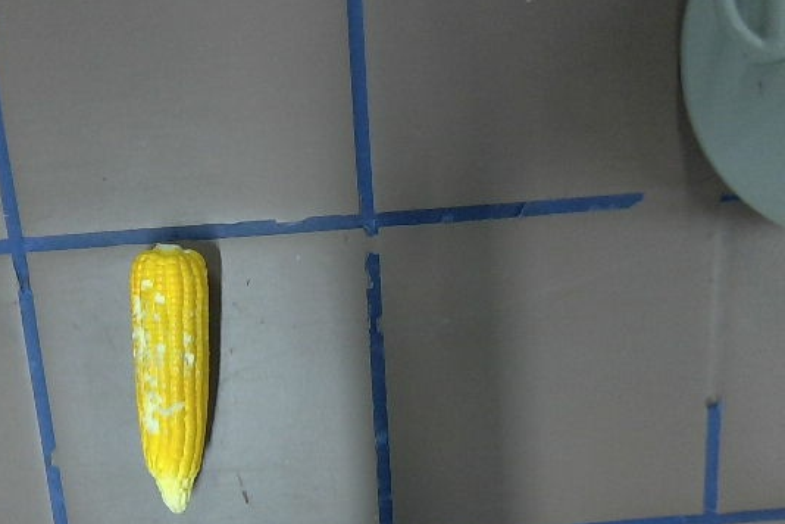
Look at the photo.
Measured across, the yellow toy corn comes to five centimetres.
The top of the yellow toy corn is five centimetres above the table.
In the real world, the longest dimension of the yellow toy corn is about eighteen centimetres.
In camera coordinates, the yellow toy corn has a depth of forty-two centimetres.
